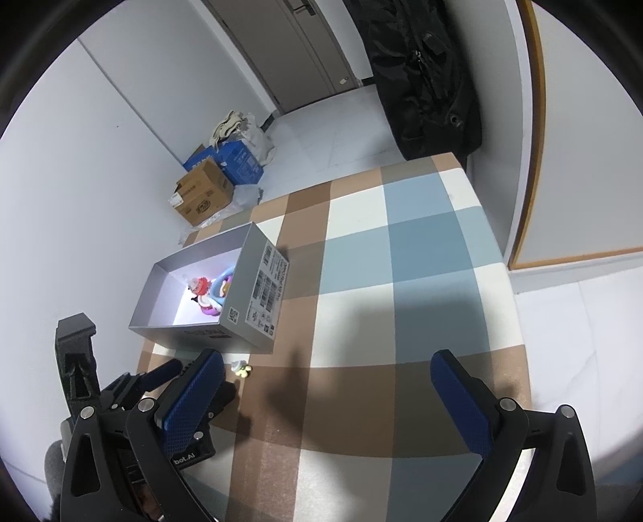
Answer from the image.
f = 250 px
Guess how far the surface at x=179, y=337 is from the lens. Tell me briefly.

Looks like 19 centimeters.

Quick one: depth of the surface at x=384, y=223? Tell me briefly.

Approximately 22 centimeters.

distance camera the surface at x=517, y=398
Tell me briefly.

Close to 10 centimeters.

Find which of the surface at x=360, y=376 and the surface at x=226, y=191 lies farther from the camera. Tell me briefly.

the surface at x=226, y=191

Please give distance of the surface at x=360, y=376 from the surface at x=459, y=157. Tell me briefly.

It comes to 43 centimeters.

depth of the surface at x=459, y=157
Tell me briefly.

Its depth is about 38 centimeters.

